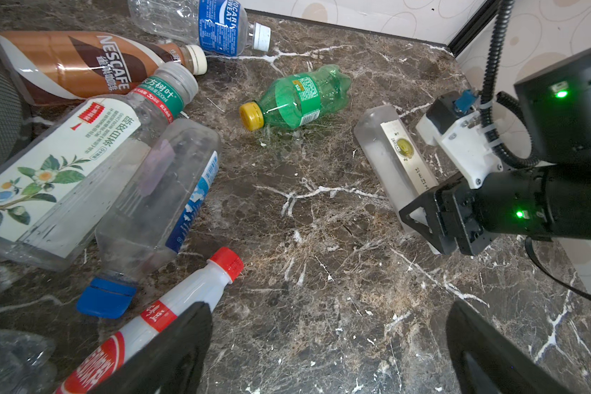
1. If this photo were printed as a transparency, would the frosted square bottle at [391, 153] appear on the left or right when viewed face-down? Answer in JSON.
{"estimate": "left"}
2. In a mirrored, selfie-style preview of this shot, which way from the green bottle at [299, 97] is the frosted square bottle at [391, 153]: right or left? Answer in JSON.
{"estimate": "left"}
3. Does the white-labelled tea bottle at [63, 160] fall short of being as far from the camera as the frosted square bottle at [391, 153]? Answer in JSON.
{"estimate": "yes"}
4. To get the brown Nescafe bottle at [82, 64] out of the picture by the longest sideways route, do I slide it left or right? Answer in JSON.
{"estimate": "right"}
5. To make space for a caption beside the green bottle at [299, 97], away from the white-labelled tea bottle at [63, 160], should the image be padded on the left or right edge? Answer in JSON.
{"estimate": "right"}
